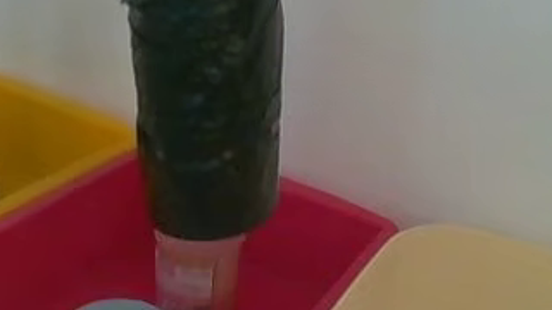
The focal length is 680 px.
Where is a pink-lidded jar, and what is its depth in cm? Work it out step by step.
Position in the image: (195, 272)
Edge pixels: (158, 284), (237, 286)
Apparent size = √((237 - 158)² + (286 - 284)²) = 79 px
Actual size ≈ 4.5 cm
Distance = focal length · actual size / apparent size = 680 · 4.5 / 79 = 38.7 cm
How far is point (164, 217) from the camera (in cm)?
22.9
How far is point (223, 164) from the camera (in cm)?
21.5
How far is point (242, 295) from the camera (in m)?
0.438
